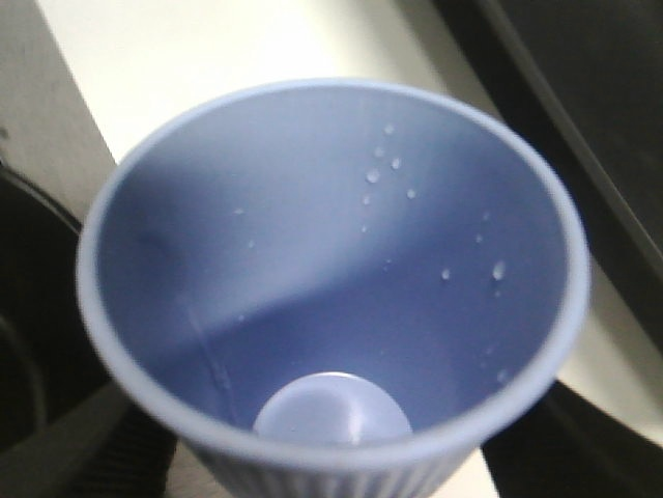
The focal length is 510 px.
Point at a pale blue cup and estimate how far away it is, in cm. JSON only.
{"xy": [332, 270], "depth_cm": 15.8}
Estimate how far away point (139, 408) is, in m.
0.085
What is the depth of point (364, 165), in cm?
13.9
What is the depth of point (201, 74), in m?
0.397
